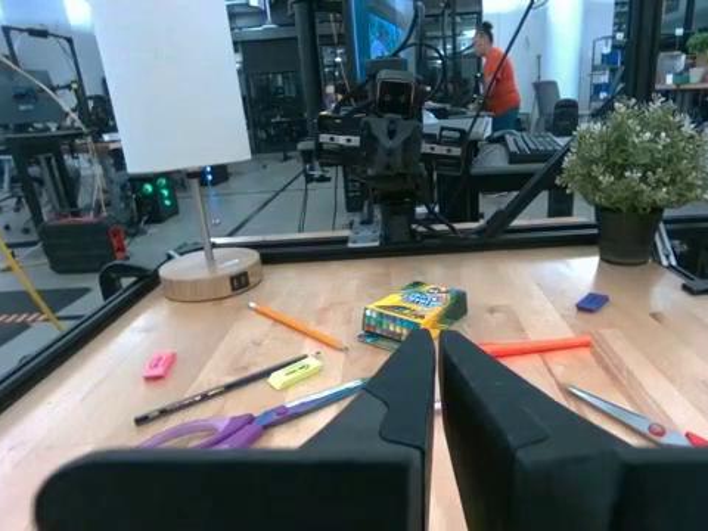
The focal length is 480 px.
Query: Out of pixel <528, 269> and pixel <266, 77>, which is closer in?
Result: pixel <528, 269>
Query: Distance of pixel <81, 65> from the lens in centimeters?
Result: 462.8
Query: In three-dimensional space, how far apart are pixel <357, 348> and pixel <348, 132> in centimeters?
Result: 26.7
Query: distance from camera to pixel <90, 304> in centimeters?
Result: 304.9
Query: Is it the case that pixel <357, 348> is closer to the camera than pixel <419, 103>? Write 1 for yes and 0 for no.
Result: 1
Query: Estimate how far pixel <419, 103> lies from pixel <81, 65> in the physical scene. Use centimeters.
Result: 508.0
